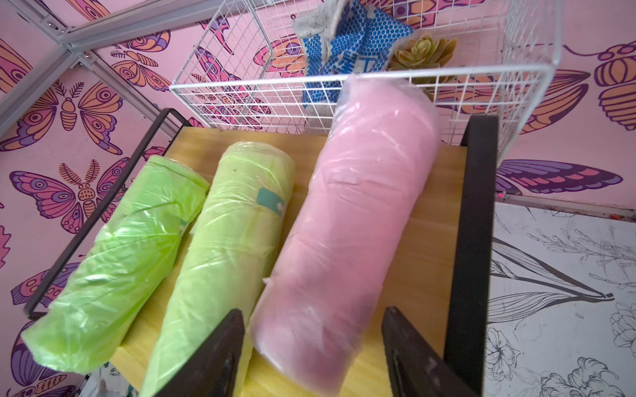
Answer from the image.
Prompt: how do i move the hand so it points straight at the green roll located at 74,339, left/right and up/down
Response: Left: 13.3 centimeters, down: 3.5 centimeters

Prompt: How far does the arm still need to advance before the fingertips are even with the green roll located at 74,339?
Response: About 1.4 centimeters

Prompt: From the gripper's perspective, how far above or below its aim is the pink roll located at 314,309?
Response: Up: 1.7 centimeters

